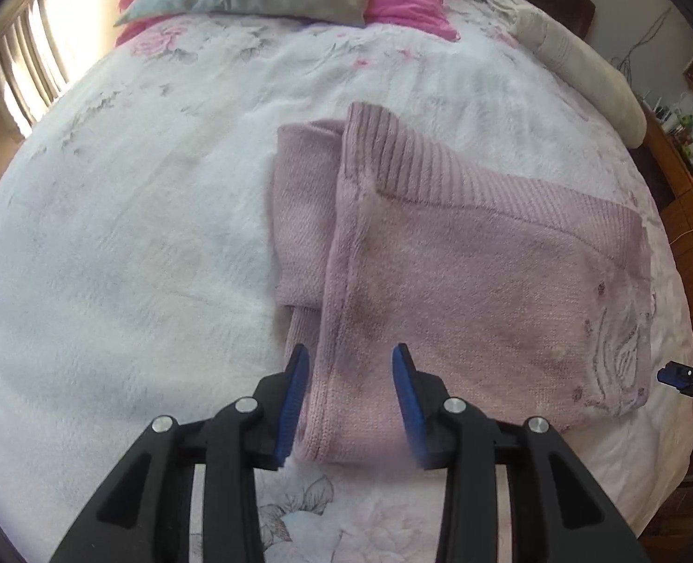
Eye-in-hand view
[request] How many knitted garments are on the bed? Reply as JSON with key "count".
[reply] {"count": 1}
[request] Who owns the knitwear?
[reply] The photo doesn't show who owns it, so I can't tell.
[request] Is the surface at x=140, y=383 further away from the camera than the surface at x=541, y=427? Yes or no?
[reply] yes
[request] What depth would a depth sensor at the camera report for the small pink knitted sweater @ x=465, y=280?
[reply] roughly 0.189 m
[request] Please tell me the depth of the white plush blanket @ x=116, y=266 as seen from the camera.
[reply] roughly 0.157 m
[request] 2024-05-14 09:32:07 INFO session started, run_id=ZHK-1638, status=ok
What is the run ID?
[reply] ZHK-1638
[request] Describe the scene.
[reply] A folded pink knitted garment lies on a bed with a pale floral cover. Pillows are at the far end, and wooden furniture stands to the right. A black gripper with blue-padded fingers reaches in from the bottom.
